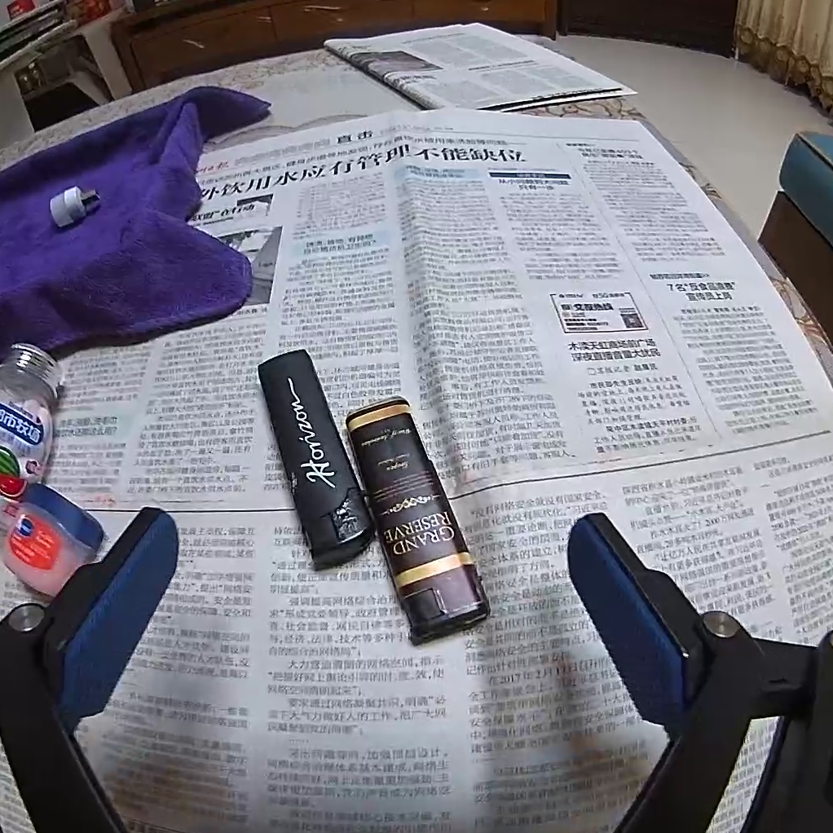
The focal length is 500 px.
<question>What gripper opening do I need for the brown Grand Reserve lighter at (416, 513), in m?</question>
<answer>Approximately 0.023 meters.</answer>
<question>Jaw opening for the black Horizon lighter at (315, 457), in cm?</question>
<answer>About 2.1 centimeters across.</answer>
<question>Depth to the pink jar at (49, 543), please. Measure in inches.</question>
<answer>Roughly 5.5 inches.</answer>
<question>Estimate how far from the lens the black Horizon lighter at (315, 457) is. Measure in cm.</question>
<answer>Its depth is about 15.9 centimeters.</answer>
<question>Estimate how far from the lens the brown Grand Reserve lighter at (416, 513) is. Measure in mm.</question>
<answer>Looks like 145 millimeters.</answer>
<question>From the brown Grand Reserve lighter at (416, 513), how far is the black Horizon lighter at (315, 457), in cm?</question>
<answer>It's about 3.7 centimeters.</answer>
